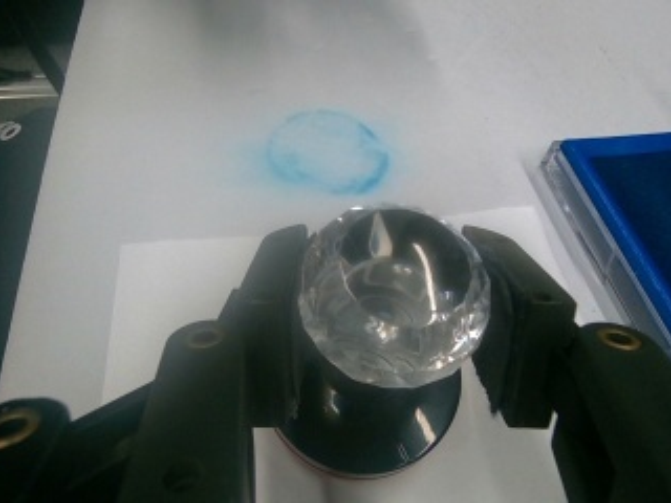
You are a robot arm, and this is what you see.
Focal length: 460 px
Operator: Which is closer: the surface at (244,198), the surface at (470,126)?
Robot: The surface at (244,198).
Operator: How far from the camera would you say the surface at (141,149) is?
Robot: 17.7 cm.
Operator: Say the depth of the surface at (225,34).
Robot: 22.0 cm.
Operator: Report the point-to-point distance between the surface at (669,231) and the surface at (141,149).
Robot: 19.5 cm.
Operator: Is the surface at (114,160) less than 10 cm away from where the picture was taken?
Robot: No.
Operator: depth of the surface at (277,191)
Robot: 17.0 cm.
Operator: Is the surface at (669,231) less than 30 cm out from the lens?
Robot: Yes.
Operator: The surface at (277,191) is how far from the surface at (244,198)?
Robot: 1.2 cm.
